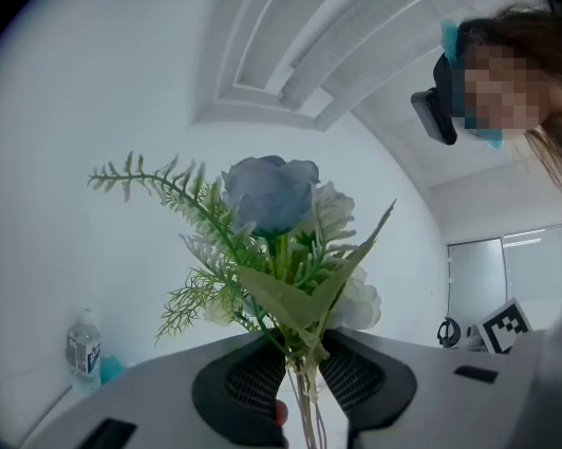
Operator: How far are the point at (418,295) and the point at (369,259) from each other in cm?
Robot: 84.2
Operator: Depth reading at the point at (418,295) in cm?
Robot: 98.0
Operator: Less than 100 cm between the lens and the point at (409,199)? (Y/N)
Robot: N
